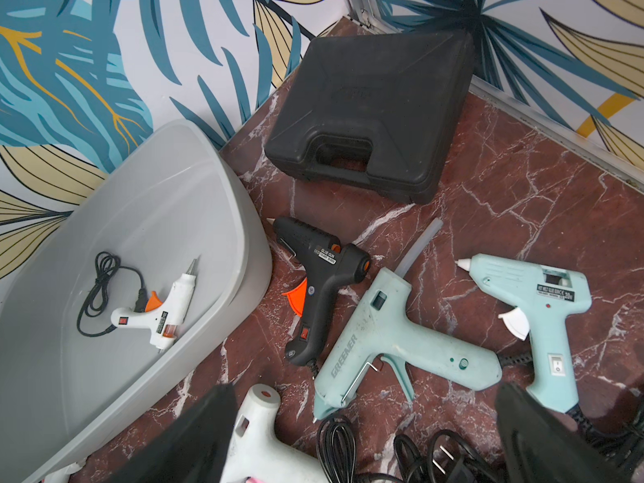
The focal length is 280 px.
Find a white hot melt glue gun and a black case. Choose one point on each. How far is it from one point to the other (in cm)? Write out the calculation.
White hot melt glue gun: pixel (162, 317), depth ≈ 40.2 cm
Black case: pixel (379, 90), depth ≈ 32.6 cm
Difference in the image plane ≈ 41.4 cm
Depth difference = 40.2 - 32.6 = 7.6 cm
Distance = √(difference in the image plane² + depth difference²) = √(41.4² + 7.6²) = 42.1 cm
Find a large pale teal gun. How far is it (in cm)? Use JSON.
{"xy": [379, 332], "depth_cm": 27.9}
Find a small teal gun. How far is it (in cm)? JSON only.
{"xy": [547, 293], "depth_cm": 24.6}
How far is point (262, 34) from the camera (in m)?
0.46
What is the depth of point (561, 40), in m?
0.28
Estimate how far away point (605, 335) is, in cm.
24.4
